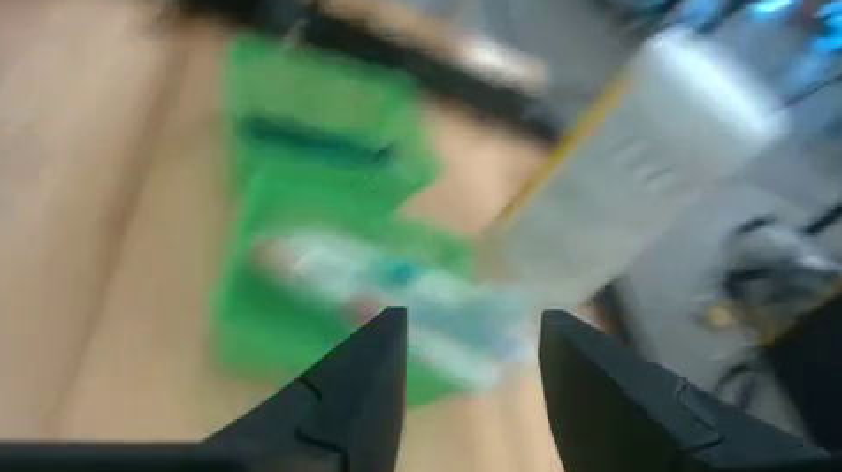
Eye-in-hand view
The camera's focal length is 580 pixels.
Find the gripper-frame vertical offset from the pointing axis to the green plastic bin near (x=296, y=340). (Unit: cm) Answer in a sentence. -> In the eye-in-hand camera, the up/down gap between the gripper's aim and the green plastic bin near (x=296, y=340) is 9.5 cm down.
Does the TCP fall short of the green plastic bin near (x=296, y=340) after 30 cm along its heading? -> no
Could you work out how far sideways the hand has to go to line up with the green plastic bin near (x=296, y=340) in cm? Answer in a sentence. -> The arm's lateral step to align the jaws with the green plastic bin near (x=296, y=340) is 7.7 cm left.
